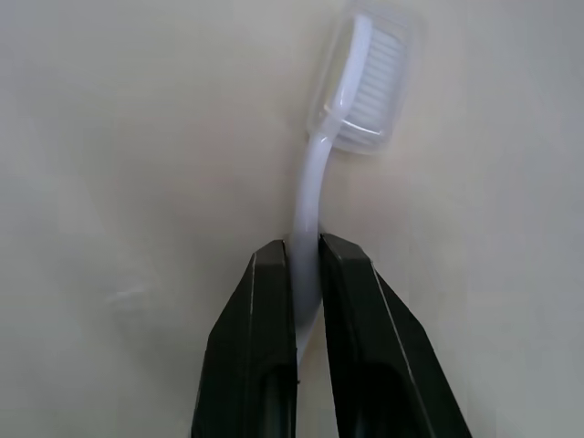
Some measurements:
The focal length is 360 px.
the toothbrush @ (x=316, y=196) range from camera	92 millimeters
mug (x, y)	mug not found
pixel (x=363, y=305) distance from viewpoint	65 millimeters
